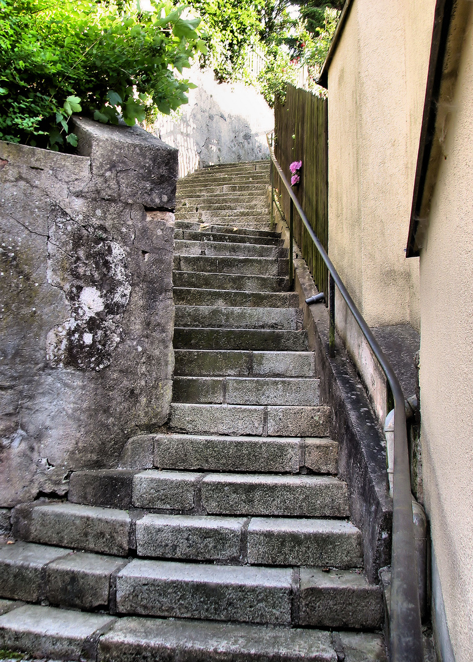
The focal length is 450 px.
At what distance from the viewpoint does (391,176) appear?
249 centimetres

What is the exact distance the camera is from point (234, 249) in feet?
15.7

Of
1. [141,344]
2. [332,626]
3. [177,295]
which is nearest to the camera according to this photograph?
[332,626]

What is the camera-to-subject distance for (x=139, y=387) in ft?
8.73

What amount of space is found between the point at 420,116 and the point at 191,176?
7080 mm

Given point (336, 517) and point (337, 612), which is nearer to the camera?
point (337, 612)

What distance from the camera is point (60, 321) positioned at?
2.45m

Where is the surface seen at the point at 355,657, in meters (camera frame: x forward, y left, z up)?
(1.63, -0.43, -1.18)

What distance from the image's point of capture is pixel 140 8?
2500mm

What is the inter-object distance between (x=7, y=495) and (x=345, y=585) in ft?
5.66

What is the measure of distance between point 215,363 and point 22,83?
79.4 inches

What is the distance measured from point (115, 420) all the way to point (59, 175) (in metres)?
1.38

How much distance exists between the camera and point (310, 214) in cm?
404

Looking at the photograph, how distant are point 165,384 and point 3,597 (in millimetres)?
1301

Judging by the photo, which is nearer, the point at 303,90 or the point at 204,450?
the point at 204,450

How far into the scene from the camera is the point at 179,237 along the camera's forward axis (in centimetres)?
479

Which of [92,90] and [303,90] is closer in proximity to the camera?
[92,90]

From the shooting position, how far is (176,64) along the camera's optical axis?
2646mm

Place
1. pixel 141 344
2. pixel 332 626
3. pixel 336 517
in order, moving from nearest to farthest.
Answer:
pixel 332 626
pixel 336 517
pixel 141 344

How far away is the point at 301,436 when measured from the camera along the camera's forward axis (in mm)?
2723

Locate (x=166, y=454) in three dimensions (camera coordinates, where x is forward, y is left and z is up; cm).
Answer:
(259, 40, -71)

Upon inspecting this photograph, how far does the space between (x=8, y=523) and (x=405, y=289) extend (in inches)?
96.9

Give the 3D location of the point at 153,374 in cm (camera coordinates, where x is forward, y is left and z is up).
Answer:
(271, 50, -26)
